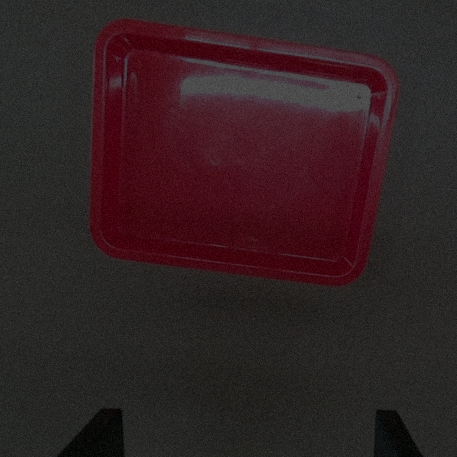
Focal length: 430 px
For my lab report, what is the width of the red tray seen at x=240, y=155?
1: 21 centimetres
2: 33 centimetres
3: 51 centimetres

2

